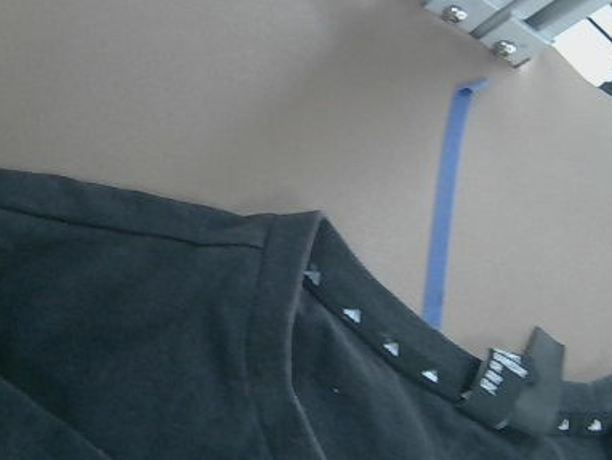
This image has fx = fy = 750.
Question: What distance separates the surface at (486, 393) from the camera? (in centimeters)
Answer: 28.7 centimeters or so.

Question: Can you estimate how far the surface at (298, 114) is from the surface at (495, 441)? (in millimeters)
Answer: Close to 150 millimeters.

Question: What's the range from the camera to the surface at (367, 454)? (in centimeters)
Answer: Depth: 25.7 centimeters.

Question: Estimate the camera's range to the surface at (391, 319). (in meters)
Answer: The surface at (391, 319) sits about 0.280 meters away.

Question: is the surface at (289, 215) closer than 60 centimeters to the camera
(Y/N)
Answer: Y.

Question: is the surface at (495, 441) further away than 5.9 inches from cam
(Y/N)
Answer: Y.

